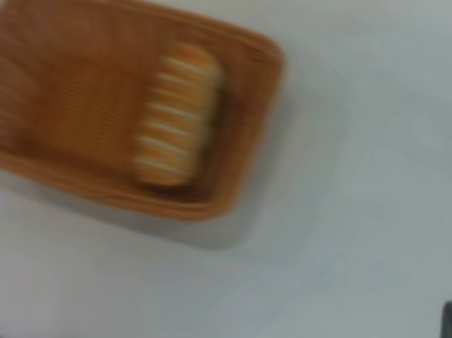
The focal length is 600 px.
[request] How big is the bread near (178, 112) along its longest side (millimetres)?
[reply] 143 millimetres
[request] How long would a straight line from the bread near (178, 112) to the basket near (69, 83) be (millimetres)?
[reply] 165 millimetres
[request] Width across the bread near (178, 112), please. Use millimetres.
[reply] 71 millimetres
